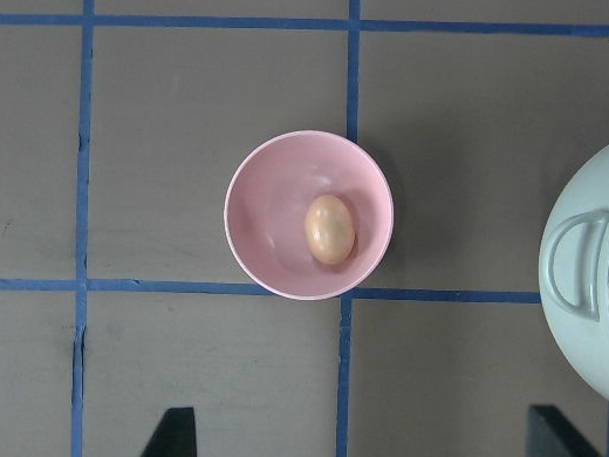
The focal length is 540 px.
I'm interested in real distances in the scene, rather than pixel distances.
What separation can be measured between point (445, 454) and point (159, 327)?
27.9 centimetres

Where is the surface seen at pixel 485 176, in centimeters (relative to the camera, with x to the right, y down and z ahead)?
(16.0, -4.6, 47.6)

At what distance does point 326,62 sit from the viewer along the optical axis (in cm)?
48.1

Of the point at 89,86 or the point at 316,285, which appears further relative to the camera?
the point at 89,86

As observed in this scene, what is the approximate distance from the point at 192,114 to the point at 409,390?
1.031 ft

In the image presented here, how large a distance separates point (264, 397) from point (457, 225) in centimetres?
23.1

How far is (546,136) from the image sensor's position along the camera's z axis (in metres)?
0.472

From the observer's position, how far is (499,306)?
0.477 m

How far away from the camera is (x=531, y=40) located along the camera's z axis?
0.473 metres

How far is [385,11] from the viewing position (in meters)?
0.478

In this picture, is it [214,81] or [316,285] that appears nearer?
[316,285]

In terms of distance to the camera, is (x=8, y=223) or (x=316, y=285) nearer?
(x=316, y=285)

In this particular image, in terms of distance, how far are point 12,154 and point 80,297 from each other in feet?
0.472

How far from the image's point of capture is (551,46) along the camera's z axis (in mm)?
472

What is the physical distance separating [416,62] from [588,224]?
0.206m

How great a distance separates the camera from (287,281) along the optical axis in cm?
44.3

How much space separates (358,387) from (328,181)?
7.32 inches

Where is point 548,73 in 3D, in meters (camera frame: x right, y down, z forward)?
(0.216, -0.137, 0.472)

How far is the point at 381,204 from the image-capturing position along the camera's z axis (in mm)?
438

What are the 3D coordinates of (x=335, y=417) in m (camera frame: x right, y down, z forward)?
(0.028, 0.169, 0.486)

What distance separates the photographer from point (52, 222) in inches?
19.54
